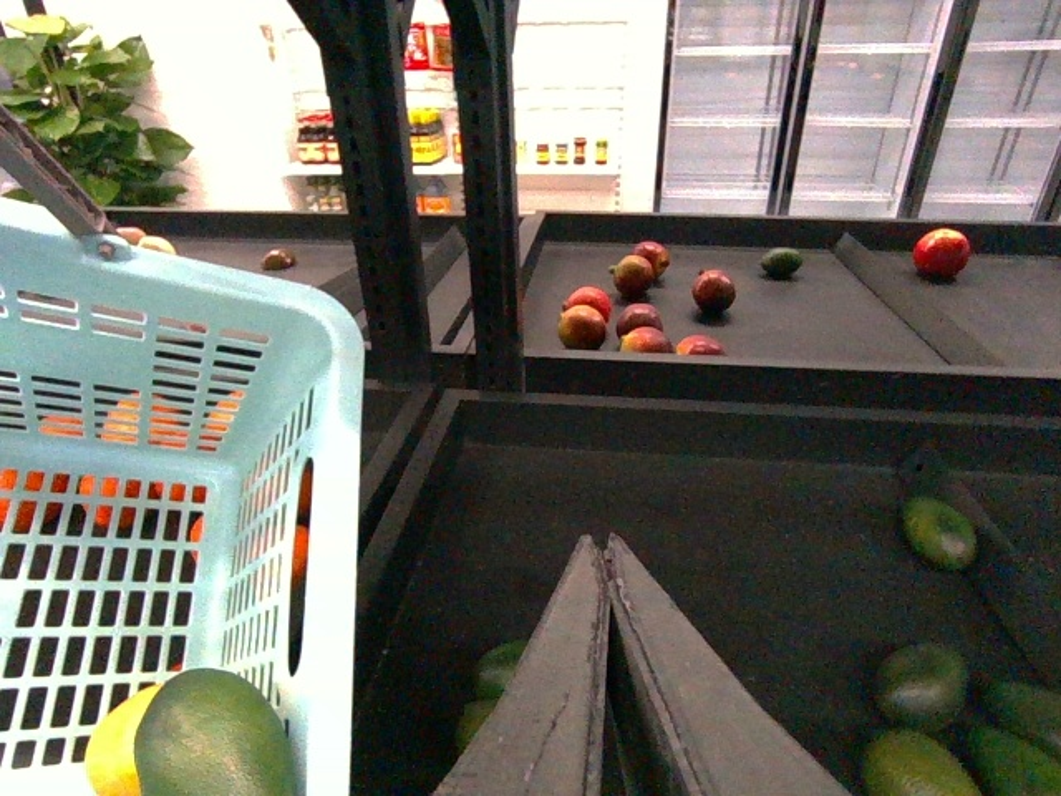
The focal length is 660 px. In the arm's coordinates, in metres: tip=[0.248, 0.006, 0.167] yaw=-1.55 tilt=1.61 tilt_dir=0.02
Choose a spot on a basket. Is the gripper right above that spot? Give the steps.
Basket: at (201, 367)
Where the gripper would land: below the picture
Gap right in the picture ≈ -0.193 m
Gap up in the picture ≈ 0.254 m
Picture right, in the arm's axes = (cos(yaw), sin(yaw)) = (cos(-1.55), sin(-1.55)) = (0.021, -1.000)
Picture up, in the arm's axes = (-sin(yaw), cos(yaw)) = (1.000, 0.021)
Move = gap right * picture right + gap up * picture up = -0.193 * (0.021, -1.000) + 0.254 * (1.000, 0.021) = (0.250, 0.198) m
Target = tip + move = (0.248, 0.006) + (0.250, 0.198) = (0.498, 0.204) m
Length of the move = sqrt(0.250^2 + 0.198^2) = 0.319 m
Lined up (within 0.02 m)? 0.319 >= 0.02, so no
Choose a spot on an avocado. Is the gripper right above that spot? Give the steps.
Avocado: at (213, 737)
Where the gripper would land: below the picture
Gap right in the picture ≈ -0.145 m
Gap up in the picture ≈ 0.097 m
Picture right, in the arm's axes = (cos(yaw), sin(yaw)) = (cos(-1.55), sin(-1.55)) = (0.021, -1.000)
Picture up, in the arm's axes = (-sin(yaw), cos(yaw)) = (1.000, 0.021)
Move = gap right * picture right + gap up * picture up = -0.145 * (0.021, -1.000) + 0.097 * (1.000, 0.021) = (0.094, 0.147) m
Target = tip + move = (0.248, 0.006) + (0.094, 0.147) = (0.342, 0.153) m
Length of the move = sqrt(0.094^2 + 0.147^2) = 0.174 m
Lined up (within 0.02 m)? 0.174 >= 0.02, so no
